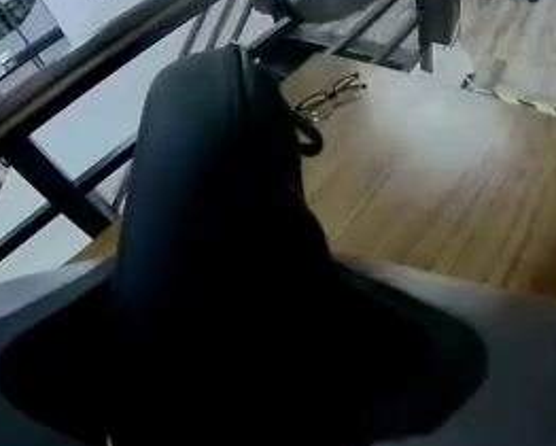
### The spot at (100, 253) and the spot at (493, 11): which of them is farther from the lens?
The spot at (493, 11)

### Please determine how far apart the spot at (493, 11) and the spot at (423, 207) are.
Approx. 215.3 cm

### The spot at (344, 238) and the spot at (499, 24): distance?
Approx. 209.6 cm

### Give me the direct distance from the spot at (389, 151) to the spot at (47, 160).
Approx. 60.1 cm

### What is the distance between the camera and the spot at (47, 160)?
Approx. 49.9 cm

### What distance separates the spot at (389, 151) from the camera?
Approx. 49.8 cm

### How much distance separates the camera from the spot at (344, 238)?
Approx. 45.3 cm

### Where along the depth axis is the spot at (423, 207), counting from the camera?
Approx. 44.2 cm

